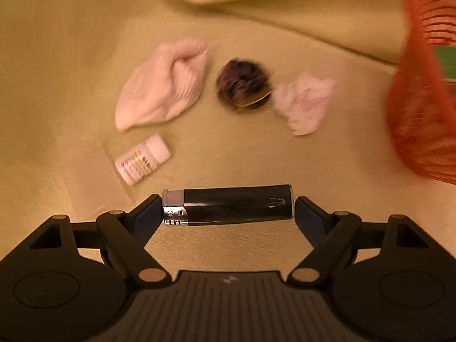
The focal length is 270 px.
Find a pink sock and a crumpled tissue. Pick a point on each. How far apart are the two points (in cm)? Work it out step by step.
Pink sock: at (163, 89), depth ≈ 21.6 cm
Crumpled tissue: at (305, 102), depth ≈ 23.7 cm
Offset across the image ≈ 12.6 cm
Depth offset = 23.7 - 21.6 = 2.1 cm
Straight-line distance = √(offset across the image² + depth offset²) = √(12.6² + 2.1²) = 12.8 cm
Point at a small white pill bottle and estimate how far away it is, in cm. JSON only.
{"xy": [141, 159], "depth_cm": 21.2}
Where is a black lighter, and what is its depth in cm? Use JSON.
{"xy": [229, 204], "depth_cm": 13.1}
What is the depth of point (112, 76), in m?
0.273
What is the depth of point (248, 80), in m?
0.244
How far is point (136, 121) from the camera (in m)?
0.233
